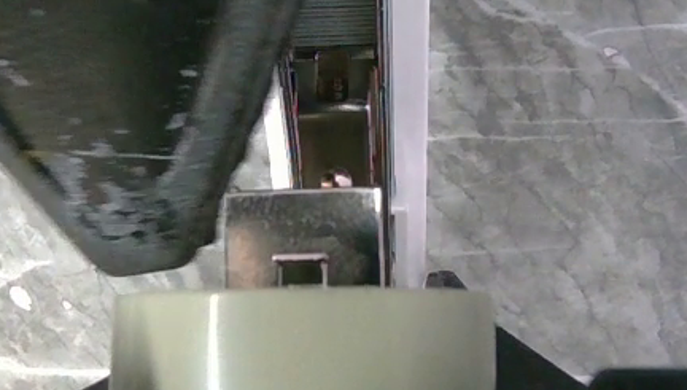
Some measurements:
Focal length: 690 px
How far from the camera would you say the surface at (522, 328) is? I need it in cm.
20.7 cm
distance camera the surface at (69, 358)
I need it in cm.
23.0 cm
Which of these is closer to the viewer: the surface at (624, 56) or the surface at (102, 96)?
The surface at (102, 96)
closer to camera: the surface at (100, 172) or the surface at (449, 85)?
The surface at (100, 172)
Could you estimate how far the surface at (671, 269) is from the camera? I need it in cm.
19.6 cm
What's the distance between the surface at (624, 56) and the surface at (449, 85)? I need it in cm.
4.8 cm
